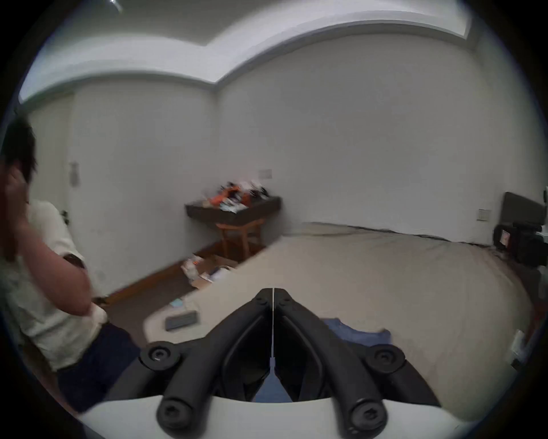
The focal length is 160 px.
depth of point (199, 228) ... 76.0 inches.
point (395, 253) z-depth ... 32.1 inches.
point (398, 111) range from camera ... 32.1 inches.
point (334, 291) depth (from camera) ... 24.5 inches.
